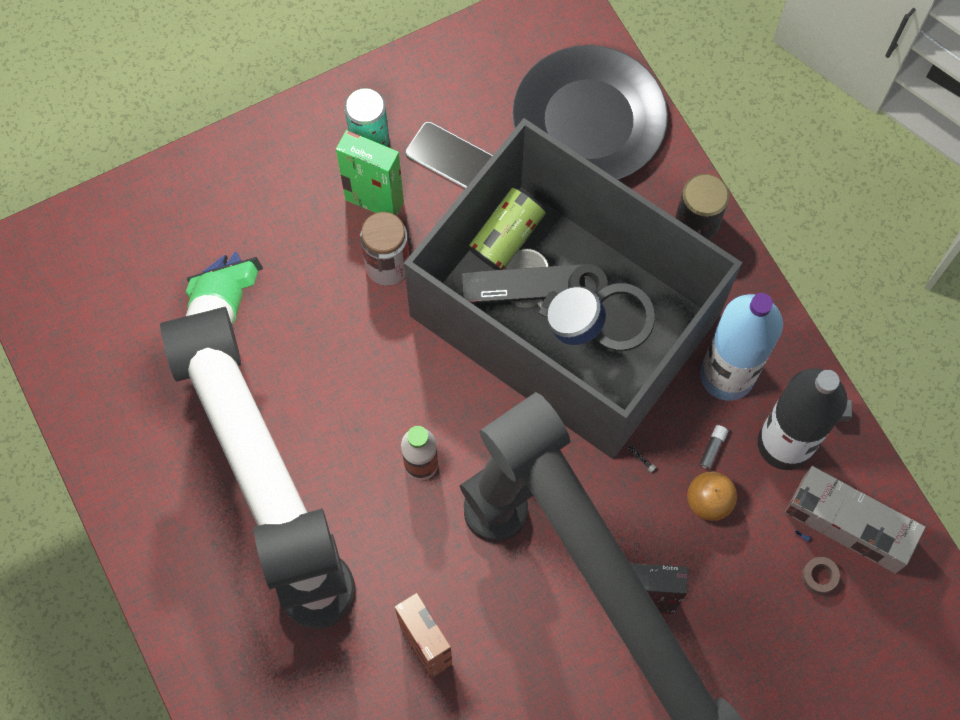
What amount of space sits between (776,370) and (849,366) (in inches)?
40.32

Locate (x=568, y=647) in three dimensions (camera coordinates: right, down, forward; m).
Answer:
(0.133, 0.431, 2.305)

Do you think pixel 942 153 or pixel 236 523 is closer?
pixel 236 523

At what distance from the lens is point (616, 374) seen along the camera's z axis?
96.25 inches

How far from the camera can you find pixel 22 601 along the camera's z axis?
3.24m

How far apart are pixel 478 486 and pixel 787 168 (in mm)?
1661

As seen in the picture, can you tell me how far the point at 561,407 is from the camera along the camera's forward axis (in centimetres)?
235.3

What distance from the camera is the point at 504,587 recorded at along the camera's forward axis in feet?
7.66

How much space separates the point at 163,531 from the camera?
2362mm

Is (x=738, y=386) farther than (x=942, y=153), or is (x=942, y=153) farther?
(x=942, y=153)

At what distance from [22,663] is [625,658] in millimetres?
1481

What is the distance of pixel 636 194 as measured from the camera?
7.578 feet

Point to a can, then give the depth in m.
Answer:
[703,204], 2.425 m

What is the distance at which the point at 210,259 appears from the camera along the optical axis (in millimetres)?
2511

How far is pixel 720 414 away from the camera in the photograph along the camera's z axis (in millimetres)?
2427

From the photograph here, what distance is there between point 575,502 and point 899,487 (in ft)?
2.54

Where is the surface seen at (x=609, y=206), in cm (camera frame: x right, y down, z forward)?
(20.1, -23.8, 239.1)
